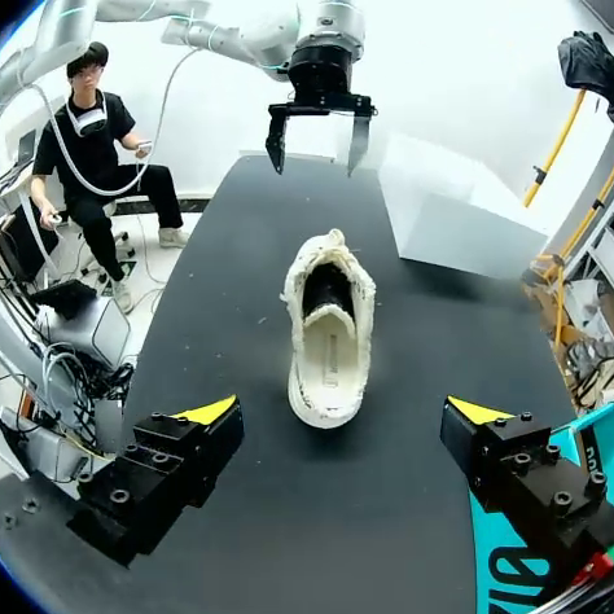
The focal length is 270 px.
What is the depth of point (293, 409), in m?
0.27
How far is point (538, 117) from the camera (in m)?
1.14
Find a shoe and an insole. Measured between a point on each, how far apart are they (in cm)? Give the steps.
Shoe: at (327, 297), depth ≈ 28.6 cm
Insole: at (330, 375), depth ≈ 28.1 cm
Gap in the image plane ≈ 8.2 cm
Depth gap = 28.6 - 28.1 = 0.5 cm
Straight-line distance = √(gap in the image plane² + depth gap²) = √(8.2² + 0.5²) = 8.2 cm
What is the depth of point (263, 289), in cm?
36.7
